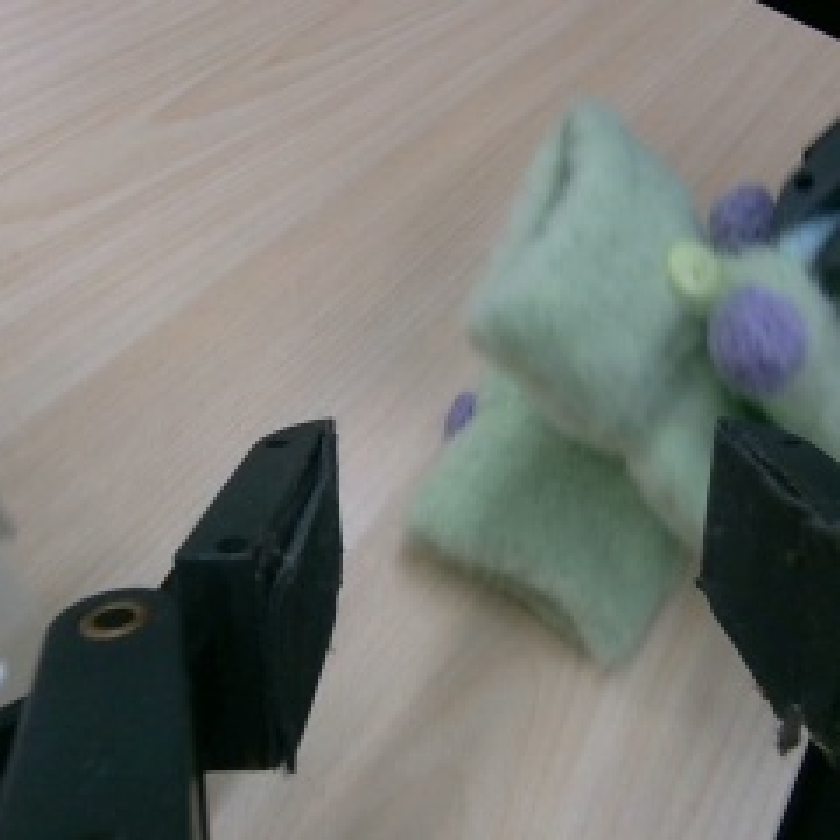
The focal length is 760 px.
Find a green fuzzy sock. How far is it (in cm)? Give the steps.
Position in the image: (530, 516)
Edges: (445, 451), (665, 594)
Size in pixels = √((665 − 445)² + (594 − 451)²) = 262 px
Physical size ≈ 6.0 cm
Depth = focal length × physical size / size in pixels = 760 × 6.0 / 262 = 17.4 cm
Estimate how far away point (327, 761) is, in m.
0.151
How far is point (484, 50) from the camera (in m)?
0.307
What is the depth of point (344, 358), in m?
0.208
